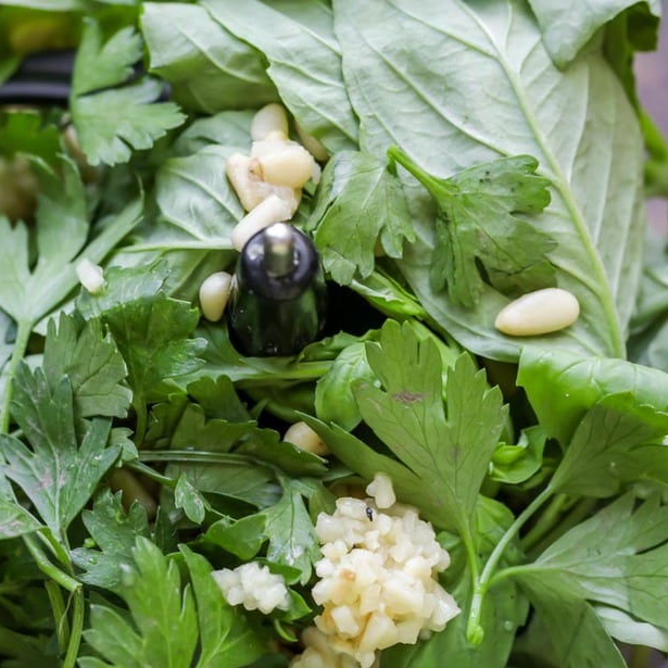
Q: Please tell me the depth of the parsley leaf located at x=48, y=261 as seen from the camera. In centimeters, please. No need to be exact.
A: 29 cm, roughly.
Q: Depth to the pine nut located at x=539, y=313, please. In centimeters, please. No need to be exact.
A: The depth is 27 cm.
